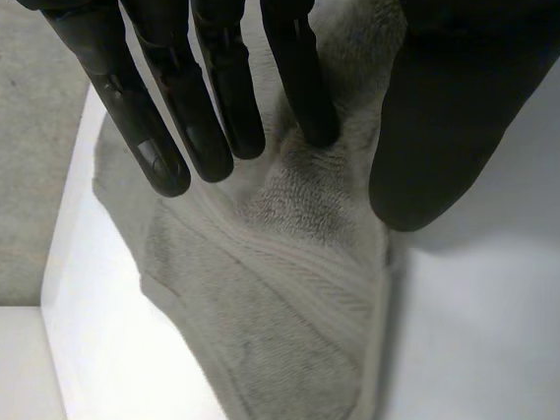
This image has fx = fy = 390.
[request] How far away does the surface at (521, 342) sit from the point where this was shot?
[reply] 10.9 cm
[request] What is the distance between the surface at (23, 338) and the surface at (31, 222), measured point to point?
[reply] 18.7 cm
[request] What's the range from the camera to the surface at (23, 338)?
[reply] 56.5 cm
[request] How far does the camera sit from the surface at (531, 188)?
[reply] 11.1 cm
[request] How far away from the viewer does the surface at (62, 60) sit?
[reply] 60.3 cm
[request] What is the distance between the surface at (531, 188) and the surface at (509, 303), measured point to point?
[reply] 3.4 cm
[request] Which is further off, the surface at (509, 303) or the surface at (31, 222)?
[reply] the surface at (31, 222)
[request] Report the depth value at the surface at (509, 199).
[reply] 11.5 cm
